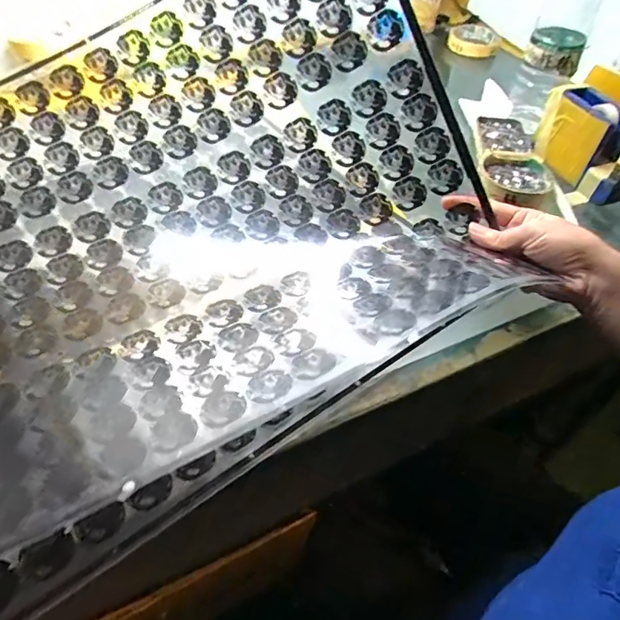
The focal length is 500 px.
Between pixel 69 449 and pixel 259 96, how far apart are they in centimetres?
32.9

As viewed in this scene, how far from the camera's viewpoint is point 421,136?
0.43 meters

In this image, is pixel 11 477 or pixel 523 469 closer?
pixel 11 477

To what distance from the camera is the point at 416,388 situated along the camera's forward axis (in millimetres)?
404

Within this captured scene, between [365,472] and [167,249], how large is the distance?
305mm

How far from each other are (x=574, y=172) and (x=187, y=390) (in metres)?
0.54

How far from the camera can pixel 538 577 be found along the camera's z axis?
293 millimetres

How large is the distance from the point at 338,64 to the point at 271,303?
0.22 metres

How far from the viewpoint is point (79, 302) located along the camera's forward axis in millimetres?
402

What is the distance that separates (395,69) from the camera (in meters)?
0.42

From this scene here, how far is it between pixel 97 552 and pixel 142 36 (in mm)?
417

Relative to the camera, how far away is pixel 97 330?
39.0cm

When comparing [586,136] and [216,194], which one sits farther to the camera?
[586,136]

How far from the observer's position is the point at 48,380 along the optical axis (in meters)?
0.35

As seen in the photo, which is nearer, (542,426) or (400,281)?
(400,281)

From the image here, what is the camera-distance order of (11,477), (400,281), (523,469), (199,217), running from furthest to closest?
(523,469) → (199,217) → (400,281) → (11,477)

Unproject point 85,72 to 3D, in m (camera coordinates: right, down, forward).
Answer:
(-0.202, -0.214, 0.449)

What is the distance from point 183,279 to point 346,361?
16.6 cm

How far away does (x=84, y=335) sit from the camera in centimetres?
38.7

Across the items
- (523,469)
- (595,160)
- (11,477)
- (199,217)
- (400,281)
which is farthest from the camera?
(595,160)

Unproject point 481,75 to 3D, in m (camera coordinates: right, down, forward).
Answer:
(0.286, -0.391, 0.831)

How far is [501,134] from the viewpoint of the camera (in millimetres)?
632

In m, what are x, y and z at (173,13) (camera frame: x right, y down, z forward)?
(-0.120, -0.260, 0.438)
